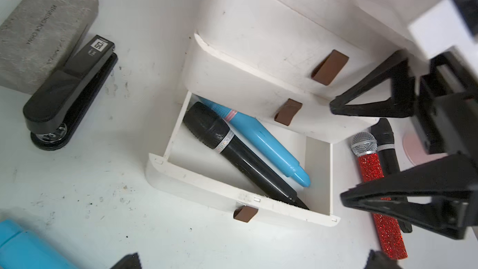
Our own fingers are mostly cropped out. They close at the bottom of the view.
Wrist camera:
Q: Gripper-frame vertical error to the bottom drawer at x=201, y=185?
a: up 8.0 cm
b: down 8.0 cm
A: b
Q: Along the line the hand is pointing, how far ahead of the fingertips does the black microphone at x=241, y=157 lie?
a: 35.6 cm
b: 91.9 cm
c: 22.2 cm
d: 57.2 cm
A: c
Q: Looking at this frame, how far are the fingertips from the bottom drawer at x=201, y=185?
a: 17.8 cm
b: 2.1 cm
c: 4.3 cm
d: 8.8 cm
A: a
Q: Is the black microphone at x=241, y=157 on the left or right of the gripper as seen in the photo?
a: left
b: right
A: a
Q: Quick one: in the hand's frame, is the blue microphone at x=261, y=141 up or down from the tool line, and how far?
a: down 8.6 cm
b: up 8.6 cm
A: a
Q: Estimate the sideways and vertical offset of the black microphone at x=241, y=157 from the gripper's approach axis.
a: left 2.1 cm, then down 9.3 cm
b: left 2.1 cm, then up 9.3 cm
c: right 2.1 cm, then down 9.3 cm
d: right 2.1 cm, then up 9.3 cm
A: a
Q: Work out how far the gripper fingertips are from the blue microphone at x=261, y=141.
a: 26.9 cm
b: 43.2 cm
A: a
